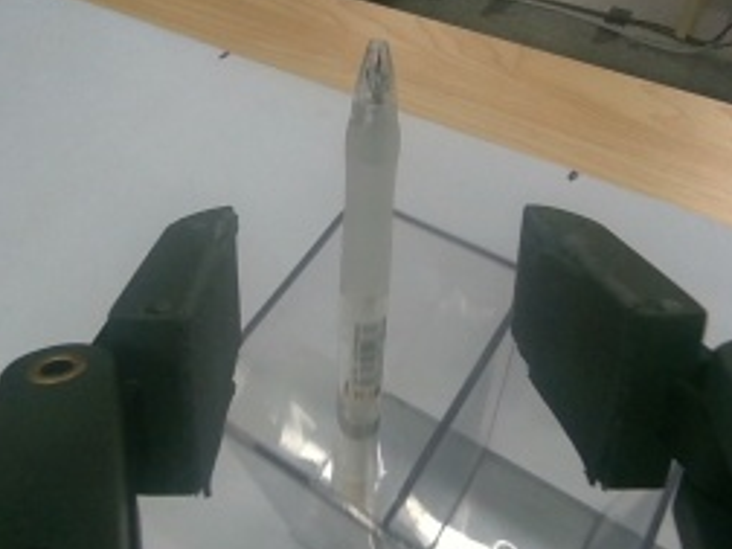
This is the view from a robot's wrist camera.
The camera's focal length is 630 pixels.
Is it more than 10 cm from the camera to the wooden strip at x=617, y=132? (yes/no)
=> yes
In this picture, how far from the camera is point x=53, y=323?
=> 25.2 cm
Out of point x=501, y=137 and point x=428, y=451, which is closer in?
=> point x=428, y=451
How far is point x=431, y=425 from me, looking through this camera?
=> 21.9 cm
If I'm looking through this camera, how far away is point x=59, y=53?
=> 35.8 cm
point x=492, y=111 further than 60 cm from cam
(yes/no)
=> no
